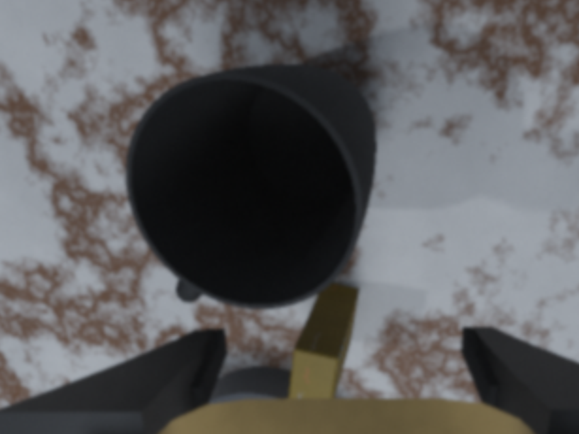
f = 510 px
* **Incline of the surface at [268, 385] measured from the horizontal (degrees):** 89
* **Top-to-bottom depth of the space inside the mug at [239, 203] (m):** 0.09
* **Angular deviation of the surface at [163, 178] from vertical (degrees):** 2
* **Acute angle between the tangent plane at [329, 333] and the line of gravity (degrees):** 0
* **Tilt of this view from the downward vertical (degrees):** 27
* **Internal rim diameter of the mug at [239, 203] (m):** 0.07
